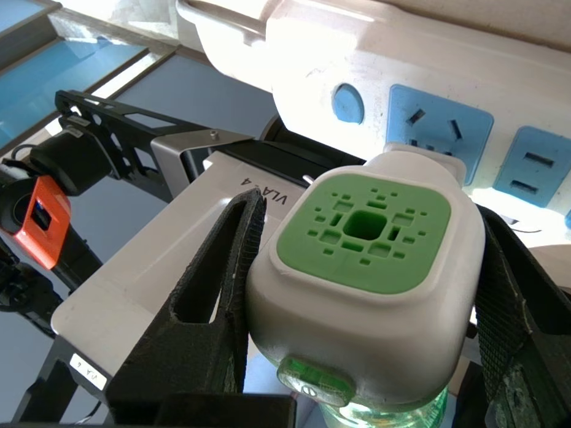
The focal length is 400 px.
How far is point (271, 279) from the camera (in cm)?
8.8
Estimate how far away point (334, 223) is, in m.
0.096
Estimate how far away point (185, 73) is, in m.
1.515
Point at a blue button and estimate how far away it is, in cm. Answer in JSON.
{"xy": [348, 102], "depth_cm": 15.7}
